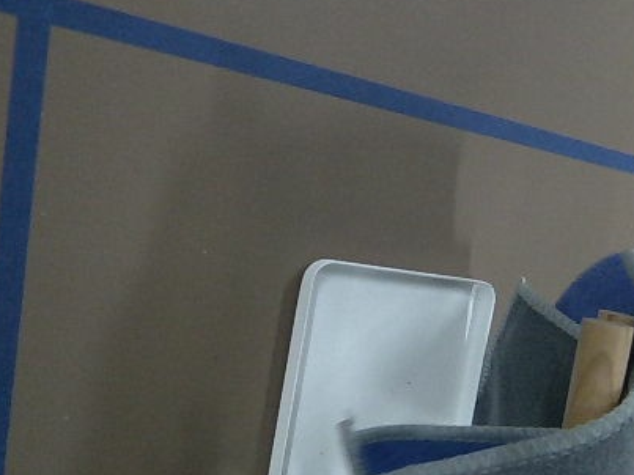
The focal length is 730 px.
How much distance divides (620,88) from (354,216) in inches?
7.81

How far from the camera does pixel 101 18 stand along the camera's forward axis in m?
0.273

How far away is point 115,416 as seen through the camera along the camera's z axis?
0.928ft

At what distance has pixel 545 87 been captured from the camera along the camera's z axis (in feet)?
1.287

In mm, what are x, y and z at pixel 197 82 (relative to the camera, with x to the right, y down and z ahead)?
(-46, -60, 293)

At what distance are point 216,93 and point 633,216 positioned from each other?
0.275m

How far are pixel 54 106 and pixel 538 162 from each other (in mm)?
248

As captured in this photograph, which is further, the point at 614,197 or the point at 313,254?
the point at 614,197

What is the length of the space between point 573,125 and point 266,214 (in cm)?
19.6

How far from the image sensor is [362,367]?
0.342m

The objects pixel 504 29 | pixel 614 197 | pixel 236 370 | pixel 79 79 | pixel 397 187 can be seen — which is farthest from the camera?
pixel 614 197

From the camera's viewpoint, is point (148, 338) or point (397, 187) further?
point (397, 187)

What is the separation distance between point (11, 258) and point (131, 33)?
9.2cm

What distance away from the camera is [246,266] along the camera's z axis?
0.308 meters

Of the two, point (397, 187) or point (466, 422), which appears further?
point (466, 422)

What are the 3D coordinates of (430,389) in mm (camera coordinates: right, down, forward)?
(57, 77, 364)

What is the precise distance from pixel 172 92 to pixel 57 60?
4.2 cm

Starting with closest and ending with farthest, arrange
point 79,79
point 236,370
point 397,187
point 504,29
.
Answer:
point 79,79, point 236,370, point 397,187, point 504,29

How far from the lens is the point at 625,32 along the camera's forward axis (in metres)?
0.423

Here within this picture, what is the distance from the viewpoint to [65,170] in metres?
0.269

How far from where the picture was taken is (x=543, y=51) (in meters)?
0.390

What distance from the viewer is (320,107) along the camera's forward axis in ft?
1.057

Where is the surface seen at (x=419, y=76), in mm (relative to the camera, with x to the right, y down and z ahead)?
(48, -76, 349)
